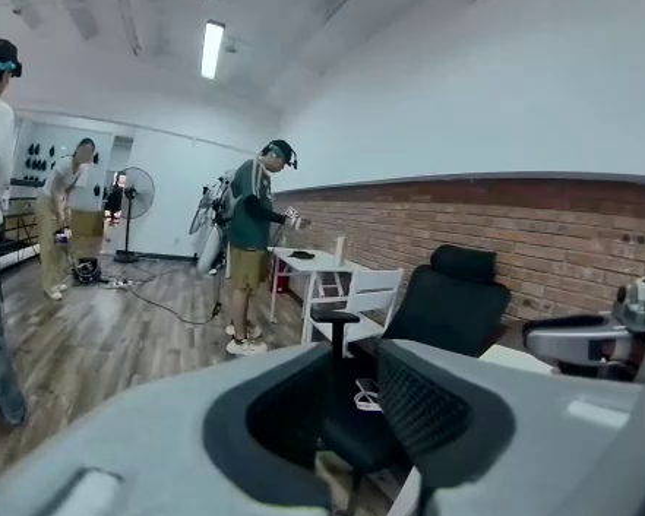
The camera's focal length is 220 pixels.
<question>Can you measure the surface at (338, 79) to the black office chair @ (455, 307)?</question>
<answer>2.61 m.</answer>
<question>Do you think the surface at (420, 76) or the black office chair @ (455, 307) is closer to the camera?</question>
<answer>The black office chair @ (455, 307).</answer>
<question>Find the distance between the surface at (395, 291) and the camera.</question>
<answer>1.26 m.</answer>
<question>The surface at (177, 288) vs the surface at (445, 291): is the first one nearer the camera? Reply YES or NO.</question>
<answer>NO.</answer>
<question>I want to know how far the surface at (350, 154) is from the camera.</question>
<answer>1.80 m.</answer>
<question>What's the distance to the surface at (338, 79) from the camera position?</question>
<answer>2.08 m.</answer>
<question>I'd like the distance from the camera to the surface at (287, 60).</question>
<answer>2.33 m.</answer>
